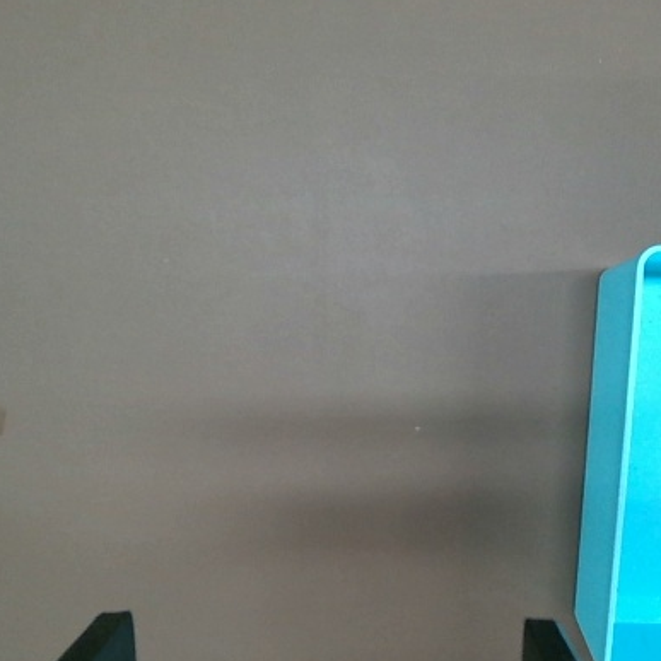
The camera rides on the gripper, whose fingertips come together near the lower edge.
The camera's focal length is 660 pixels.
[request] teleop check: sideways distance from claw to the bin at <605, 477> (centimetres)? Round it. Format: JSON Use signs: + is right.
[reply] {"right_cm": 18}
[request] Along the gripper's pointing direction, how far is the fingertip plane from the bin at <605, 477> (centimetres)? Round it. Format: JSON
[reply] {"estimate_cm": 32}
